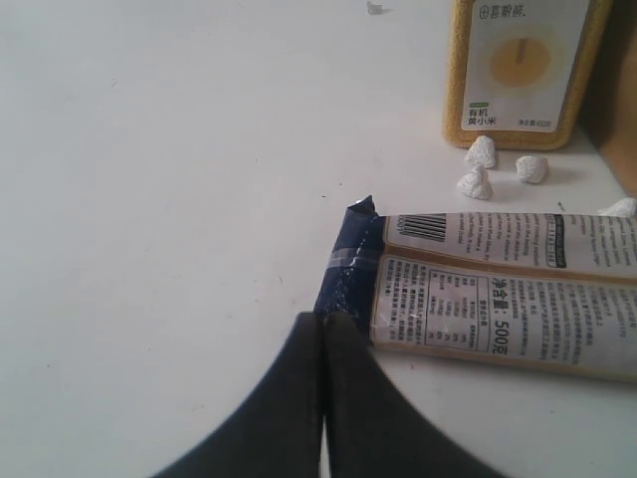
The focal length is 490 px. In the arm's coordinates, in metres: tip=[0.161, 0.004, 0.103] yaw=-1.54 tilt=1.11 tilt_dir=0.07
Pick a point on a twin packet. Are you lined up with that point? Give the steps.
Twin packet: pixel (508, 289)
Going straight down, the gripper lands: below the picture
Offset right in the picture: about 0.075 m
Offset up in the picture: about 0.066 m
Picture right, in the arm's axes = (cos(yaw), sin(yaw)) = (cos(-1.54), sin(-1.54)) = (0.031, -1.000)
Picture up, in the arm's axes = (-sin(yaw), cos(yaw)) = (1.000, 0.031)
Move = offset right * picture right + offset up * picture up = 0.075 * (0.031, -1.000) + 0.066 * (1.000, 0.031) = (0.068, -0.073) m
New position = tip + move = (0.161, 0.004) + (0.068, -0.073) = (0.229, -0.069) m
Length of the move = sqrt(0.068^2 + (-0.073)^2) = 0.100 m
Lined up (within 0.02 m)? 0.100 >= 0.02, so no
